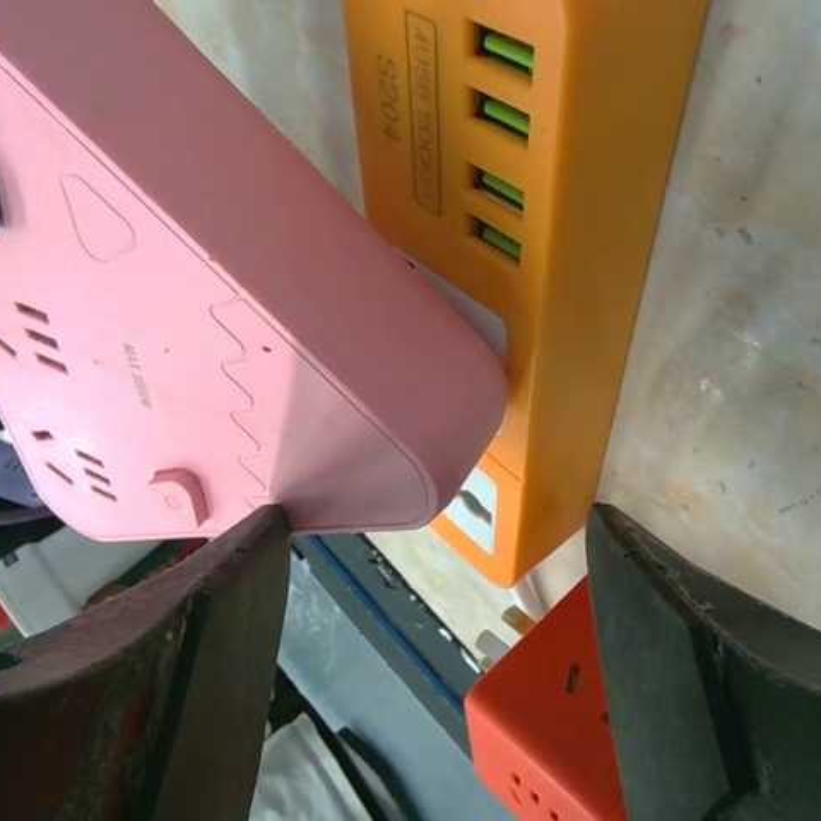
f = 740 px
is it lined up with the strip seen at (180, 289) within 2.9 cm or not
Answer:
no
The strip seen at (180, 289) — depth? Use cm.
Answer:
roughly 11.4 cm
